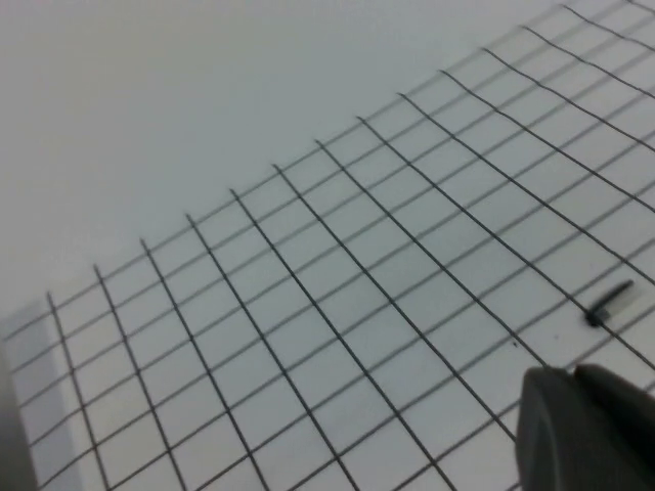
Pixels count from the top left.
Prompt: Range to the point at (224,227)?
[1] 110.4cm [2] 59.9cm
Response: 2

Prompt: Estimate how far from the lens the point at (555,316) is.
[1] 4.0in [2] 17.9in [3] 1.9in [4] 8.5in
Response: 2

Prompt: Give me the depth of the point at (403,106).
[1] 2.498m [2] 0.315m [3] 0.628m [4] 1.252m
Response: 3

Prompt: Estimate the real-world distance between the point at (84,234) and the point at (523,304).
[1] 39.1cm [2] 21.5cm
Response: 1

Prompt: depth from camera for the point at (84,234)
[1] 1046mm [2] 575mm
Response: 2

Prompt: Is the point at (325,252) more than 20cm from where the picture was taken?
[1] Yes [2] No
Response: 1

